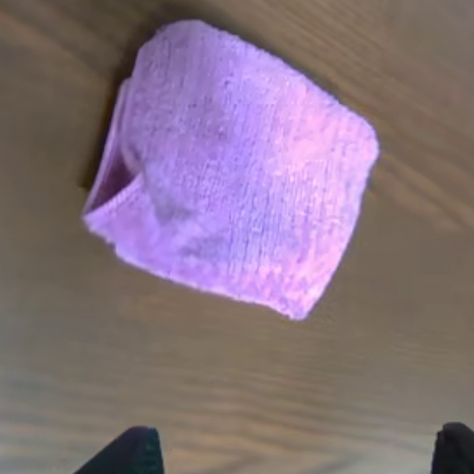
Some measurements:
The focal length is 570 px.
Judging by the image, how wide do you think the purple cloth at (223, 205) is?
14.2 cm
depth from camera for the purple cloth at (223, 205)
28.4 cm
